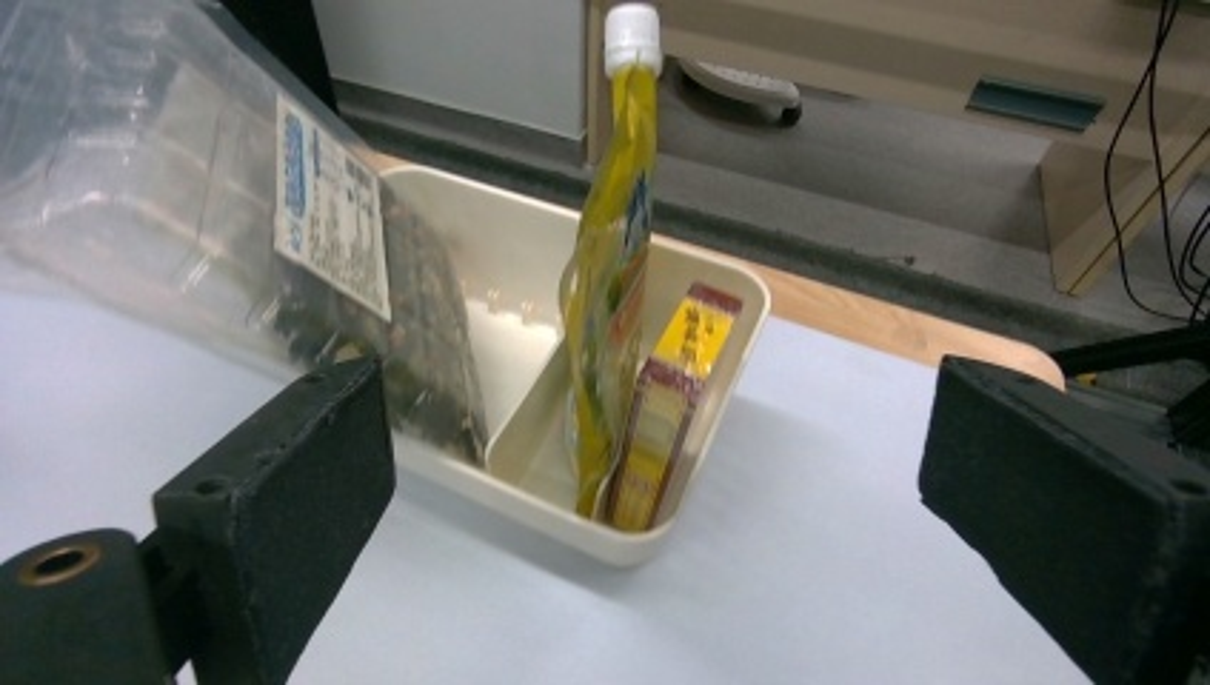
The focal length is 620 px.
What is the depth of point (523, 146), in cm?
162.6
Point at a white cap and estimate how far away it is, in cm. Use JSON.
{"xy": [623, 52], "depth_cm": 21.8}
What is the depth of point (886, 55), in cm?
118.8
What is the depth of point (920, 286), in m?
1.342
